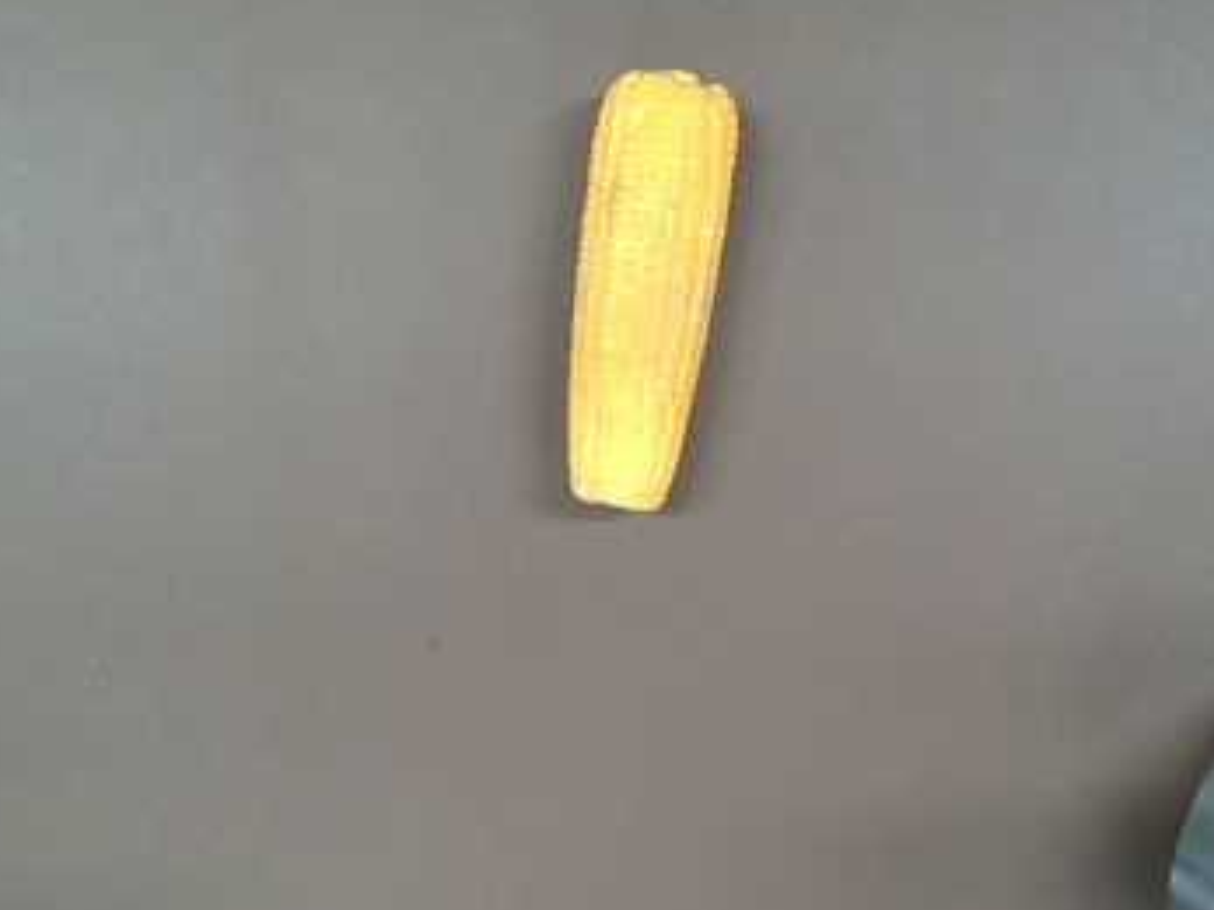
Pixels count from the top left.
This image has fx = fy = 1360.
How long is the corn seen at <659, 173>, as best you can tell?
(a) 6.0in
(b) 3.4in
a
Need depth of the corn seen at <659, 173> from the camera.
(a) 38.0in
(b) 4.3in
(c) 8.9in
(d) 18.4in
d
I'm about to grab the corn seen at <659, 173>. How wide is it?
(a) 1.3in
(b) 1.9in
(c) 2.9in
b
